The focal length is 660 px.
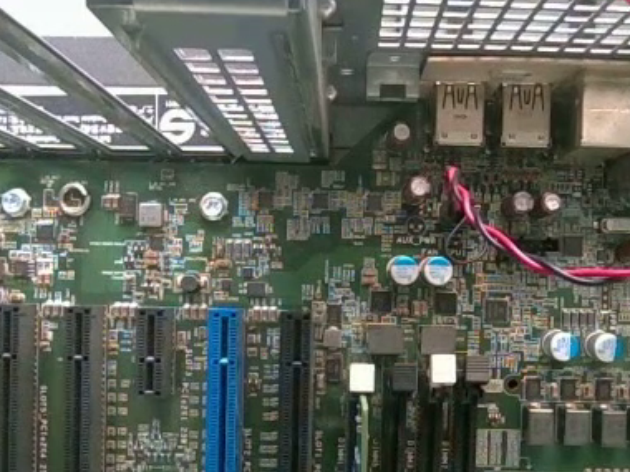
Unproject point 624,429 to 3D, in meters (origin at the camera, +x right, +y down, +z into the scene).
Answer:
(0.089, 0.056, 0.180)

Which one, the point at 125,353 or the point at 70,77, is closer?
the point at 70,77

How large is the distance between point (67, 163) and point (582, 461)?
0.177m

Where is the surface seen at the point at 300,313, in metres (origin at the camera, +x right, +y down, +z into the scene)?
(-0.004, 0.022, 0.183)

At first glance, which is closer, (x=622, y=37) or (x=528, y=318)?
(x=622, y=37)

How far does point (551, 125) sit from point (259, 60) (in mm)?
107

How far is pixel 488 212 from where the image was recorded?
19.1 cm

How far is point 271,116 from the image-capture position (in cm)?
14.1

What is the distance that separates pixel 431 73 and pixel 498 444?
10.7 centimetres

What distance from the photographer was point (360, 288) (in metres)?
0.192

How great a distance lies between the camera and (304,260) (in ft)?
0.633

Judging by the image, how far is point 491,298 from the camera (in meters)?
0.189

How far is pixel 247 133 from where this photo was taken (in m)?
0.159

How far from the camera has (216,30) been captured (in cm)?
9.2

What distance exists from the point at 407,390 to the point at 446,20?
92mm

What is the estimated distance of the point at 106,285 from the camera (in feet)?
0.640

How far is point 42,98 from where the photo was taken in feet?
0.487

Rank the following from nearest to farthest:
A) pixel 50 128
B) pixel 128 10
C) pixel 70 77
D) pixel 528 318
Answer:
pixel 128 10
pixel 70 77
pixel 50 128
pixel 528 318

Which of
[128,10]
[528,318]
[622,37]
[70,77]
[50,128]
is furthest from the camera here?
[528,318]

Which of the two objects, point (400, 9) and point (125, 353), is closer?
point (400, 9)

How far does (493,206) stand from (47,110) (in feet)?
0.396

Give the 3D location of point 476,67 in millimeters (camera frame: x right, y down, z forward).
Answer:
(40, -42, 163)
